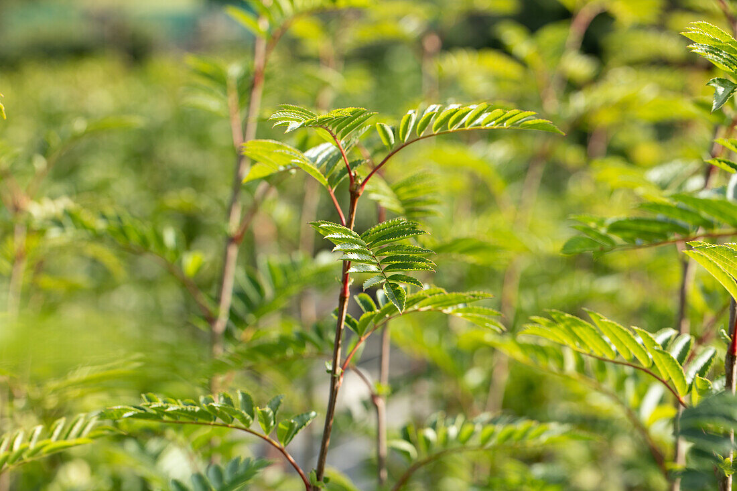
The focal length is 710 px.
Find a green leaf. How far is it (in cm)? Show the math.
Location: (281, 158)
Edge pixels: (243, 144), (326, 179)
Size in pixels = sqrt((326 - 243)^2 + (179 - 144)^2) = 90 px
True size: about 4.3 cm
Distance = focal length * true size / size in pixels = 710 * 4.3 / 90 = 33.9 cm
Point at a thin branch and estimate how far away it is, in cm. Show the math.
Location: (236, 184)
Edge pixels: (213, 388), (260, 19)
Size in pixels = sqrt((260 - 213)^2 + (388 - 19)^2) = 372 px
True size: about 28.1 cm
Distance = focal length * true size / size in pixels = 710 * 28.1 / 372 = 53.6 cm
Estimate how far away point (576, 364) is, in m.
0.470
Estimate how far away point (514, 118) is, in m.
0.322
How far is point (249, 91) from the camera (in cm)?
54.5
